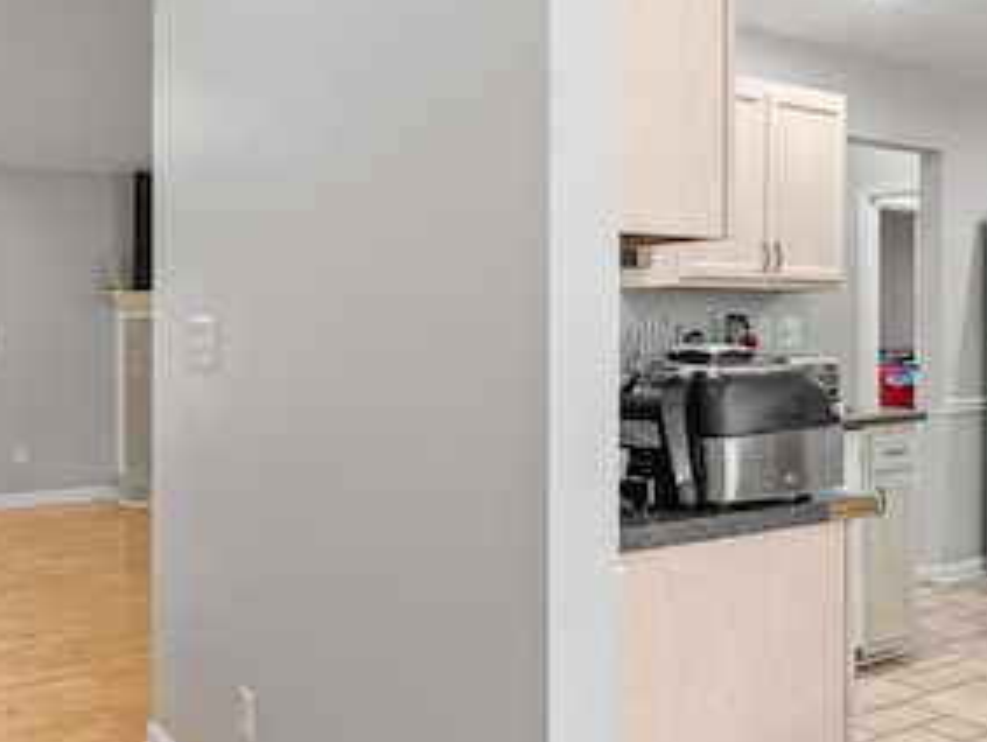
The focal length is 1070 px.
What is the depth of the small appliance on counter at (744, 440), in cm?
190.6
